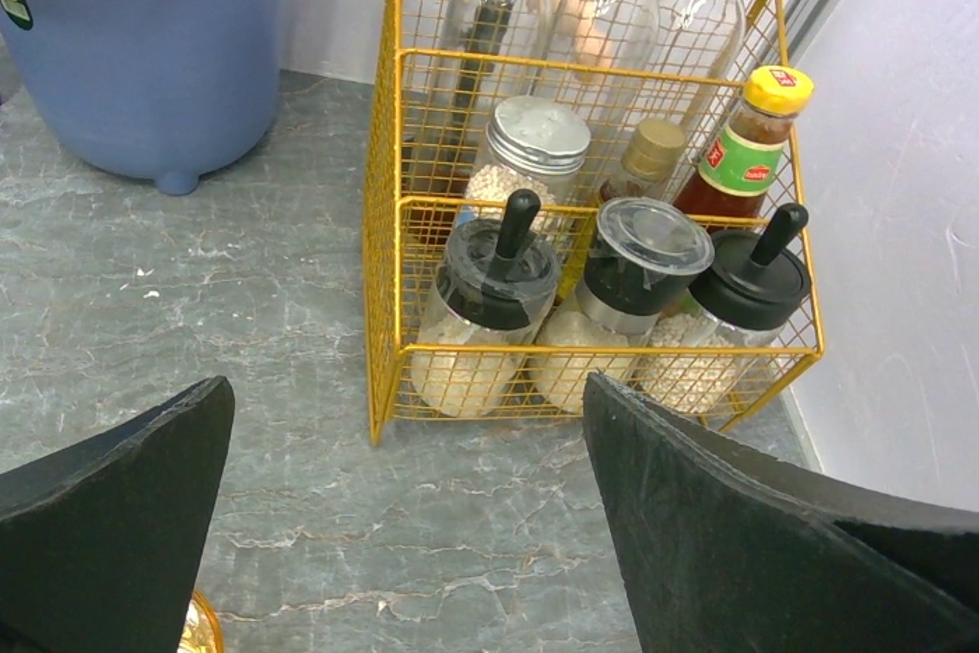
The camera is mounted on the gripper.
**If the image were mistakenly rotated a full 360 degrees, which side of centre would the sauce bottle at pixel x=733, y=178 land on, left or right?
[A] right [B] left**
A

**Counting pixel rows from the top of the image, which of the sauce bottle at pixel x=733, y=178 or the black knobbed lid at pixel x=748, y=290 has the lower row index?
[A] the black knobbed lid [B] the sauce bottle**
B

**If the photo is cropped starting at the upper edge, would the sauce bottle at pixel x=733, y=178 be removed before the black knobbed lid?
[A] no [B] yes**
B

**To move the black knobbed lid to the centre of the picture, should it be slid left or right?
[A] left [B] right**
A

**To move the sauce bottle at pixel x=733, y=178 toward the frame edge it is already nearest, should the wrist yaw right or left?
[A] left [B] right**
A

